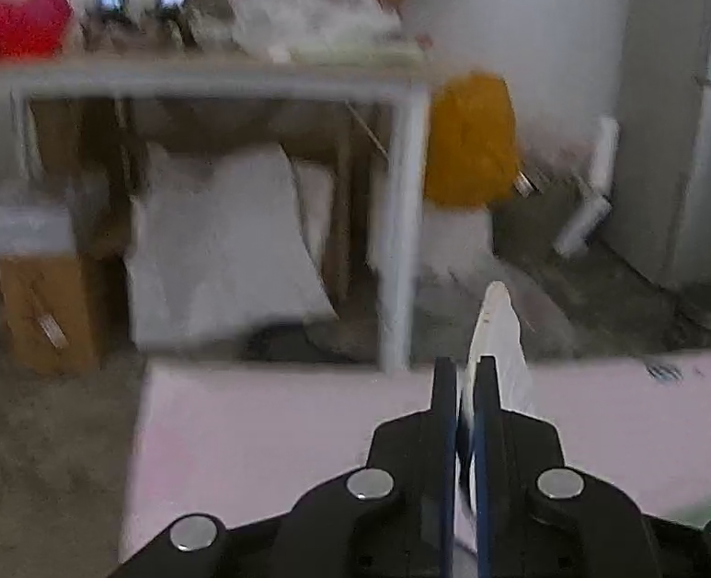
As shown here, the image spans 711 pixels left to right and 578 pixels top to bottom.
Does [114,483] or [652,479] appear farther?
[114,483]

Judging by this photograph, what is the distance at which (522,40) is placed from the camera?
1883 mm

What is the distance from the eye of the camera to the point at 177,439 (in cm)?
41.4

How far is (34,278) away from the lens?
1120mm

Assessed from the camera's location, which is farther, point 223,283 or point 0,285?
point 223,283

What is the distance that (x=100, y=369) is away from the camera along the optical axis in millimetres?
1266

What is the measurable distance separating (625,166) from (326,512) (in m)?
2.124

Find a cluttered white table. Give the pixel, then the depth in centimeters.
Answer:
(160, 84), 82.3 centimeters

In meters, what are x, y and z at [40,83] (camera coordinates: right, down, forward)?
(-0.557, -0.325, 0.815)

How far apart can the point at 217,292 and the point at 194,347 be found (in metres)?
0.153

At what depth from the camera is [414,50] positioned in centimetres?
89.3

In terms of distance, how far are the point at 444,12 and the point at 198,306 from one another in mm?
1332

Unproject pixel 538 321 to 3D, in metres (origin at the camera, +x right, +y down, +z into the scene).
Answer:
(0.440, 0.083, 1.321)

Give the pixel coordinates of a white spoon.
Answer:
(498,332)

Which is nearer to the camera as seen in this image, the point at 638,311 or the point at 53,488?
the point at 53,488

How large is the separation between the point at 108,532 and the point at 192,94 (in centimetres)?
142.1

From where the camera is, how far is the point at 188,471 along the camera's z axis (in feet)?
1.252

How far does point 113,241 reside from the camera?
1200 millimetres

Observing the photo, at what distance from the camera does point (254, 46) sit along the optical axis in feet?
2.876
